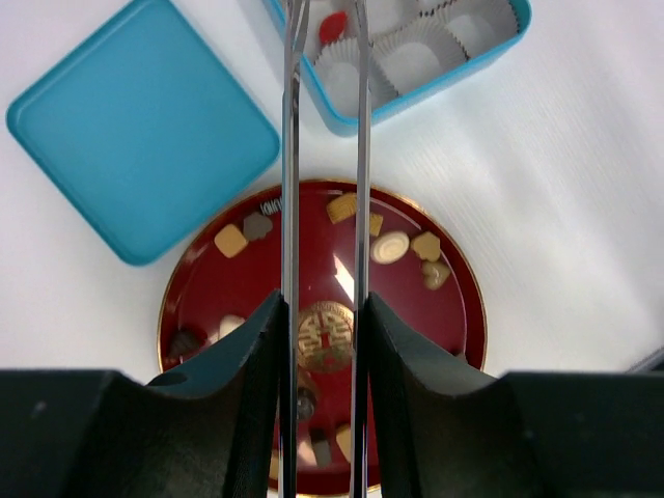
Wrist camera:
Along the tool axis, the red plate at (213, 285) sits beyond the tool tip by 13.9 cm.
The depth at the lid at (139, 125) is 37.1 cm.
The arm's lateral step to align the jaws with the lid at (139, 125) is 17.2 cm to the left.
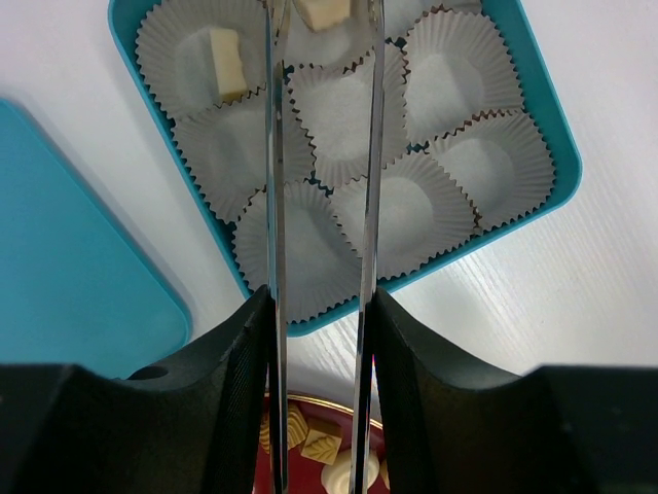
Along the tool axis, the teal lid sits beyond the tool tip by 5.1 cm.
The depth at the teal box at (526, 62) is 20.9 cm.
The arm's lateral step to align the jaws with the teal lid is 14.4 cm to the left.
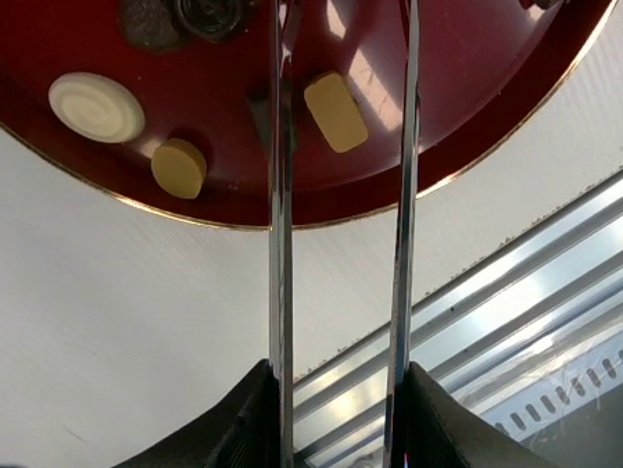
Along the tool axis, the white disc sits beyond the tool tip by 13.0 cm.
The depth at the red plate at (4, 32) is 22.2 cm.
The arm's lateral step to align the jaws with the red plate is 13.8 cm to the left.
